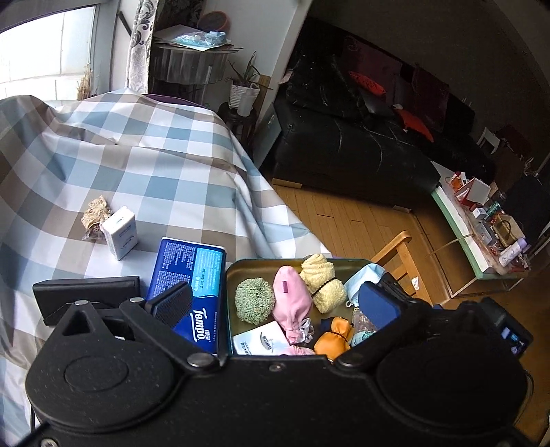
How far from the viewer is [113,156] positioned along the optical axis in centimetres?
44.8

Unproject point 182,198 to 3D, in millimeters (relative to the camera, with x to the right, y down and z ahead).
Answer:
(-186, -49, 476)

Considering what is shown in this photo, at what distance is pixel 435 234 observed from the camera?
1449mm

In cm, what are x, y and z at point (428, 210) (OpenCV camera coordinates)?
(107.8, -9.4, 160.7)

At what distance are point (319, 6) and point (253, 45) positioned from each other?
4.403ft

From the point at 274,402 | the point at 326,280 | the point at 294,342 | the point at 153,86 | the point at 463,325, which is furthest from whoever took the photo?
the point at 153,86

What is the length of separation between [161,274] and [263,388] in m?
0.292

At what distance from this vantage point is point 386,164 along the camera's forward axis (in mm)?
1166

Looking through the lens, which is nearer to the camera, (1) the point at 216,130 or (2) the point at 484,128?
(1) the point at 216,130

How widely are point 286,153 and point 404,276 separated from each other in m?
0.758

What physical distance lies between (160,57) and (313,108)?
70.8 cm

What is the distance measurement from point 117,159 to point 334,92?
3.643 feet

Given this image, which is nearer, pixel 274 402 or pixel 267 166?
pixel 274 402

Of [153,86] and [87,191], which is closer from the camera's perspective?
[87,191]

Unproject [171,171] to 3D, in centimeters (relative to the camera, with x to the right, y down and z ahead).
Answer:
(-22.7, -11.3, 51.1)

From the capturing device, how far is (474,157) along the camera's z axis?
2216mm

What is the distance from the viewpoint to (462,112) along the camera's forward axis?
2.315 metres

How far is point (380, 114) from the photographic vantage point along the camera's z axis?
4.536 ft

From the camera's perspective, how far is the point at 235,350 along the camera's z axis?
11.77 inches

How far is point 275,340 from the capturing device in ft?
1.061

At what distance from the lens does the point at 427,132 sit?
179.7 centimetres

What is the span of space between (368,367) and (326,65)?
141.5 centimetres

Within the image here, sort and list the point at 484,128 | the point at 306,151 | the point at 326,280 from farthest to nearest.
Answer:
the point at 484,128, the point at 306,151, the point at 326,280
